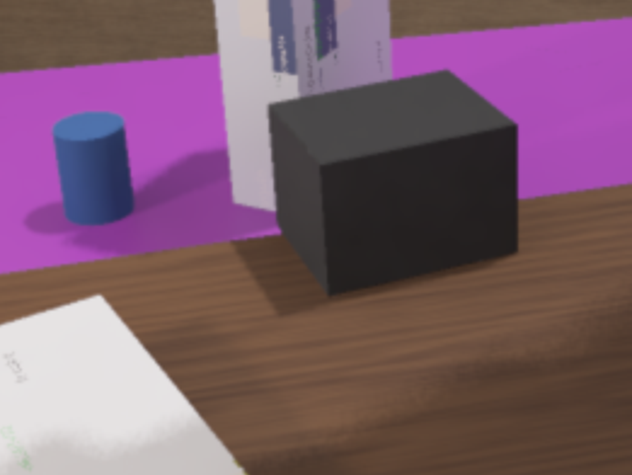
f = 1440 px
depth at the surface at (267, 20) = 57.5 cm
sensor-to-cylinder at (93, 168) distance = 60.5 cm
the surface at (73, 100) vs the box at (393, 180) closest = the box at (393, 180)
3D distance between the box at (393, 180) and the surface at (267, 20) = 9.1 cm
